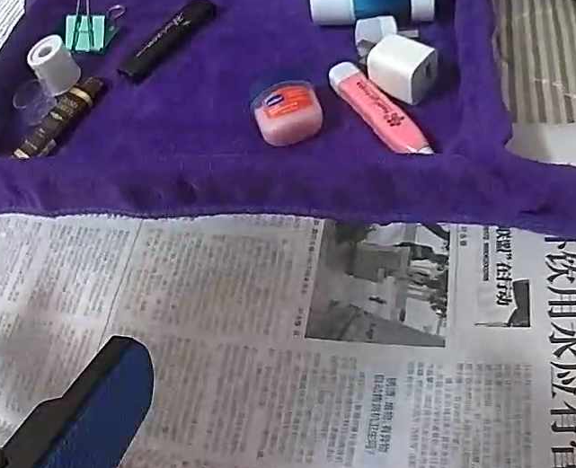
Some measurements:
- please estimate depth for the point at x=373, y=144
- Approx. 0.275 m.
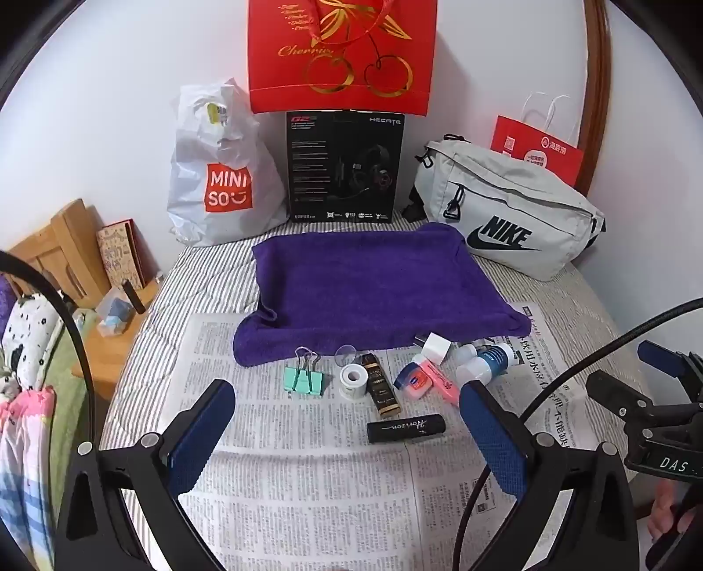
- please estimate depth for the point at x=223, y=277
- Approx. 0.410 m.
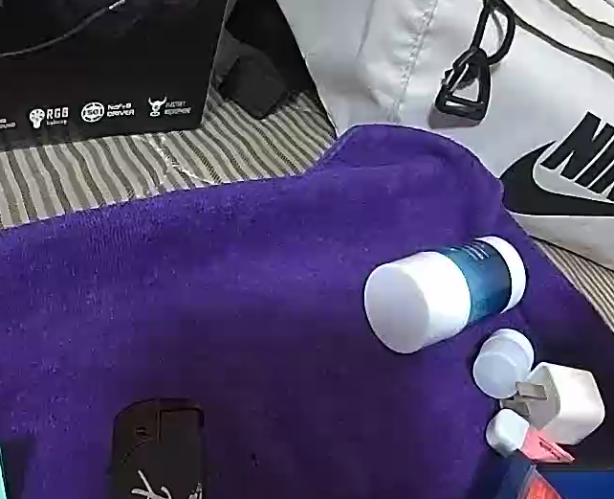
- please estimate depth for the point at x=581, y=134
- Approx. 0.302 m.
